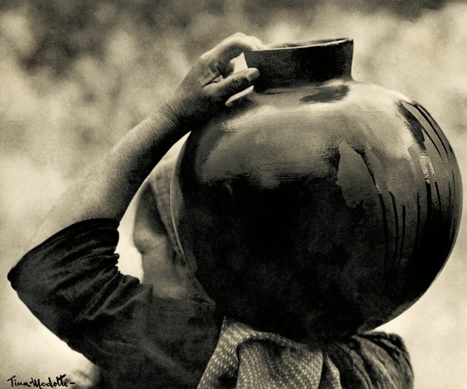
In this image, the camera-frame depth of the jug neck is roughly 119 centimeters.
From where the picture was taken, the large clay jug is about 112 centimeters away.
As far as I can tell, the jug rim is 124 centimeters from the camera.
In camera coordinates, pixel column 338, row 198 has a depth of 112 centimeters.
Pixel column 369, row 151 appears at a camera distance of 113 centimeters.
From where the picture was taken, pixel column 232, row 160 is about 115 centimeters away.
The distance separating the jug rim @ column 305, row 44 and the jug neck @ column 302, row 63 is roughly 6 centimeters.
